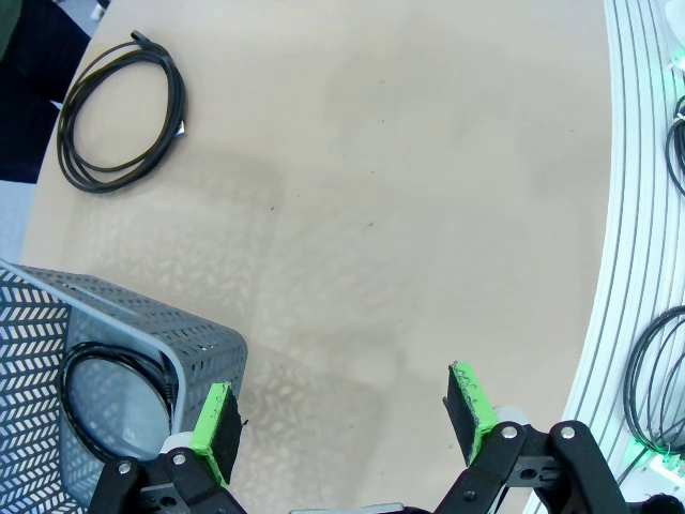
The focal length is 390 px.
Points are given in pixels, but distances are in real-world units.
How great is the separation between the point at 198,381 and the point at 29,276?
14.5 centimetres

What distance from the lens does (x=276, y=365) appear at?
31.3cm

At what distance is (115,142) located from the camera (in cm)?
34.0

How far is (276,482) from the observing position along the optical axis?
0.308 meters

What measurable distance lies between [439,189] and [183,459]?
0.275 m

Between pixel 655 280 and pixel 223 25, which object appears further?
pixel 655 280

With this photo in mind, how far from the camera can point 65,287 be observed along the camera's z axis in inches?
8.96

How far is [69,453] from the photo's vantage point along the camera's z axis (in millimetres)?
327

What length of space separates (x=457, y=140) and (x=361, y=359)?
7.80 inches

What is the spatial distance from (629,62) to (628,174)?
196 millimetres

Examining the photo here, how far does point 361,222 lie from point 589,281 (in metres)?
0.206

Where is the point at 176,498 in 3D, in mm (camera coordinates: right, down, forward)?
(-42, 60, 80)

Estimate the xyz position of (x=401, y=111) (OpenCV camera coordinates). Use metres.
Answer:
(0.051, -0.128, 0.312)

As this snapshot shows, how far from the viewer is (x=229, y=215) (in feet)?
1.057

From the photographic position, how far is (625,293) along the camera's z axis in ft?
1.392

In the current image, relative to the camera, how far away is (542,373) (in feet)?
0.954

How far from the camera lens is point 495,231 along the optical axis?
30.0cm

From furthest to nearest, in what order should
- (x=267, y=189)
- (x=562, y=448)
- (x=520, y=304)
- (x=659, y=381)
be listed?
(x=659, y=381)
(x=267, y=189)
(x=520, y=304)
(x=562, y=448)

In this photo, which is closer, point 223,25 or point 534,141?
point 534,141

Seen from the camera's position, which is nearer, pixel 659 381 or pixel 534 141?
pixel 534 141

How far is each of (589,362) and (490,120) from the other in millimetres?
344

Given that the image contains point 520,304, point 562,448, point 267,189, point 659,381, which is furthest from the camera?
point 659,381

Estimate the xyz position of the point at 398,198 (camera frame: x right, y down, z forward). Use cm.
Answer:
(4.6, -5.2, 30.9)
